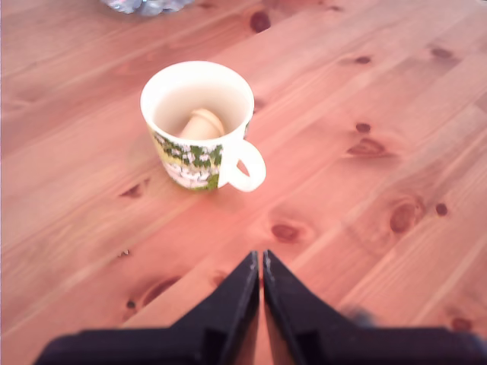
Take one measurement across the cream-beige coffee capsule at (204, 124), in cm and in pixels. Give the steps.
True size ≈ 3.2 cm
Endpoints: (186, 124), (222, 124)
Size in pixels = 222 - 186 = 36 px
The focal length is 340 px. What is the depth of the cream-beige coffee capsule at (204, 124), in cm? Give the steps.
Depth = focal length * true size / size in pixels = 340 * 3.2 / 36 = 30.2 cm
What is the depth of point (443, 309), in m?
0.272
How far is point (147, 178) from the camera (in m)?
0.309
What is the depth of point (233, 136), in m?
0.243
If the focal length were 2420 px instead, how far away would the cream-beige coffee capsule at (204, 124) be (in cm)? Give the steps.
Depth = focal length * true size / size in pixels = 2420 * 3.2 / 36 = 215.1 cm
